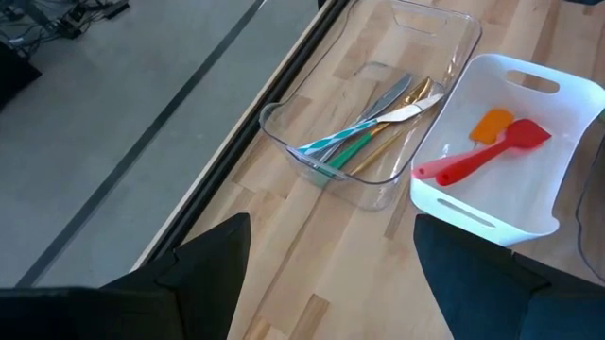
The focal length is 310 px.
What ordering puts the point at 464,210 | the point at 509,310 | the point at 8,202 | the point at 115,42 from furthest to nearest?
1. the point at 115,42
2. the point at 8,202
3. the point at 464,210
4. the point at 509,310

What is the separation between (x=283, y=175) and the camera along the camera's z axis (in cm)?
42.3

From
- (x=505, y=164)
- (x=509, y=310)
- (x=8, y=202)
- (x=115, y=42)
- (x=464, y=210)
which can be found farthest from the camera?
(x=115, y=42)

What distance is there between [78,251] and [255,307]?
4.847ft

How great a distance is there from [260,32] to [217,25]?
0.331 m

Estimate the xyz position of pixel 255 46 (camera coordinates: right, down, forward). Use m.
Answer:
(-0.296, -0.753, 1.822)

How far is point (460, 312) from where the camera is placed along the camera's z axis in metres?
0.080

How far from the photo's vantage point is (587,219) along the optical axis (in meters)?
0.331

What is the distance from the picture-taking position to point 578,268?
312 mm

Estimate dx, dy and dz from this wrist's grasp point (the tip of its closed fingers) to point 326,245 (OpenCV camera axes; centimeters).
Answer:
(1.6, 6.8, 26.0)

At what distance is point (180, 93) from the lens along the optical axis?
1.764 meters

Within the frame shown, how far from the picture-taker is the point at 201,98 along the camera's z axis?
67.41 inches

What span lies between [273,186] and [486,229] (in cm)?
25.4

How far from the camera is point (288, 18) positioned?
1.881m

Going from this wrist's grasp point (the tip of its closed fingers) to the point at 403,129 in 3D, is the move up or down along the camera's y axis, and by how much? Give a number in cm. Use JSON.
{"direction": "up", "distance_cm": 7.8}

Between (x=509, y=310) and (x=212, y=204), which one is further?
(x=212, y=204)

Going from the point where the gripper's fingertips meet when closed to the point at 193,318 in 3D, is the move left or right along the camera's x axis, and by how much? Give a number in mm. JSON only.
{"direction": "left", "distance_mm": 34}

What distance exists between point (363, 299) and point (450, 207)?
136 millimetres

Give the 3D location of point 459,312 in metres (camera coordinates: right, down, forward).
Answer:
(0.041, 0.037, 0.080)

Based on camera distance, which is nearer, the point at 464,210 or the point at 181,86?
the point at 464,210

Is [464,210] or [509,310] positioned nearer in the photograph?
[509,310]

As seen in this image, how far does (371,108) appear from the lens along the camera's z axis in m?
0.445

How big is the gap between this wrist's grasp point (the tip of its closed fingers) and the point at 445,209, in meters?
0.253

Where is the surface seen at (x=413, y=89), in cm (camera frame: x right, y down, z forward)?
(16.0, -12.3, 45.0)

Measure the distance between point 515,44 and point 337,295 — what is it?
449 mm

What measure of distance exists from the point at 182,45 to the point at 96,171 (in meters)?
0.935

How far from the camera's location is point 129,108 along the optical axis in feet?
5.866
